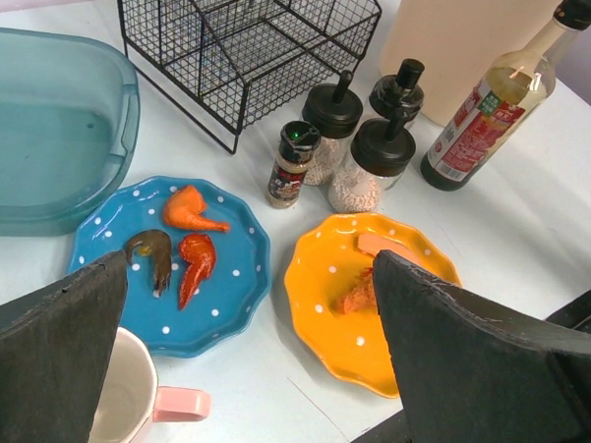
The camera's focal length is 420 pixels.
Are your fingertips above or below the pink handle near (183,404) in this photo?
Above.

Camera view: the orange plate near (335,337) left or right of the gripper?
right

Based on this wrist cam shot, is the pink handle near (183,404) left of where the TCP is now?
Yes.

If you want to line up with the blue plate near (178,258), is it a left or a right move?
left

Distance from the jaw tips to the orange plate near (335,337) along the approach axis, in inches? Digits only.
3.4

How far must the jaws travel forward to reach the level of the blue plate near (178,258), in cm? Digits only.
15.8

